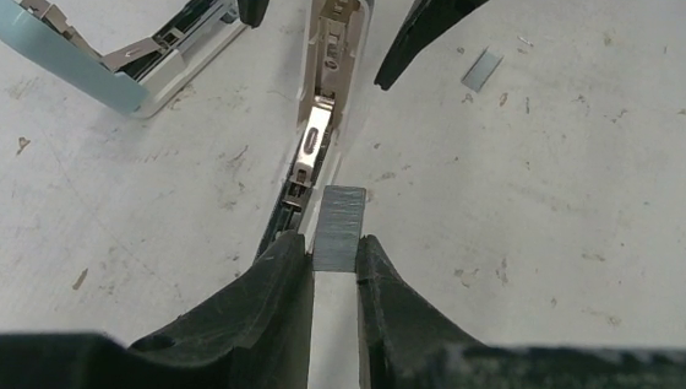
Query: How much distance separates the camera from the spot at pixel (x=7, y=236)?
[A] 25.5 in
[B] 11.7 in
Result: B
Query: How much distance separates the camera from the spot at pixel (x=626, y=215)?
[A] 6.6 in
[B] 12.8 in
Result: B
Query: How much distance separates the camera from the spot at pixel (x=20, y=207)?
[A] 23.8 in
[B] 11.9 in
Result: B
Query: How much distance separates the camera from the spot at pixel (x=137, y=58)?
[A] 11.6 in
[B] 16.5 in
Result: A
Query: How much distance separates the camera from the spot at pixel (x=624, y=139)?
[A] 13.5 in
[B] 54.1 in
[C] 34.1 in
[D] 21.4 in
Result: A
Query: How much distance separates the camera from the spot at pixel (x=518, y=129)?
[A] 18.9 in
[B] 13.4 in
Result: B
